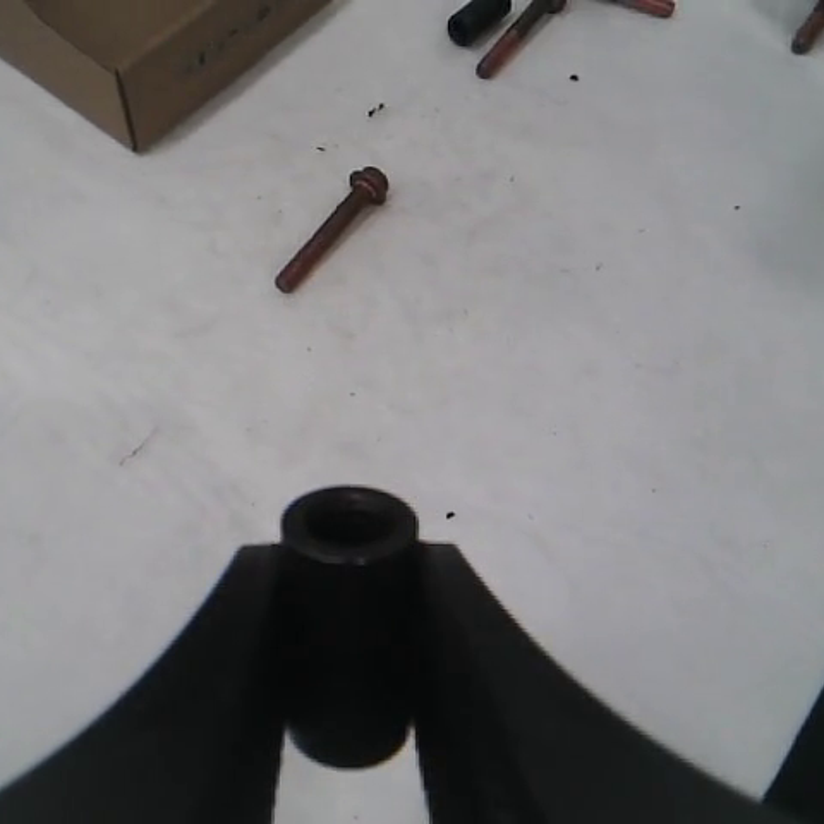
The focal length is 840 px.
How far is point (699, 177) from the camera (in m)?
0.43
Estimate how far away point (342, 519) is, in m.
0.12
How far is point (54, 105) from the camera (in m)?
0.43
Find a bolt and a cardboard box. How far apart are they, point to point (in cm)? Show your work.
Bolt: at (368, 181), depth: about 40.0 cm
Cardboard box: at (136, 64), depth: about 37.5 cm
Offset across the image: about 11.2 cm
Depth offset = 40.0 - 37.5 = 2.5 cm
Straight-line distance = sqrt(offset across the image^2 + depth offset^2) = sqrt(11.2^2 + 2.5^2) = 11.5 cm
